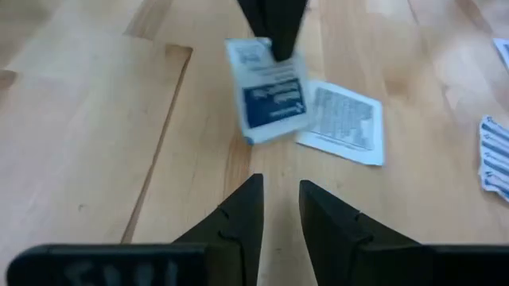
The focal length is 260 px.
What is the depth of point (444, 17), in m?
0.248
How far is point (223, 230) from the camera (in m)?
0.064
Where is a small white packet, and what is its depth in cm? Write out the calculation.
Location: (271, 82)
Opposite edges: (263, 38), (279, 135)
Size in pixels = √((279 − 263)² + (135 − 38)²) = 98 px
Actual size ≈ 4.6 cm
Distance = focal length × actual size ÷ size in pixels = 260 × 4.6 ÷ 98 = 12.2 cm
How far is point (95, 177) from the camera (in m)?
0.111
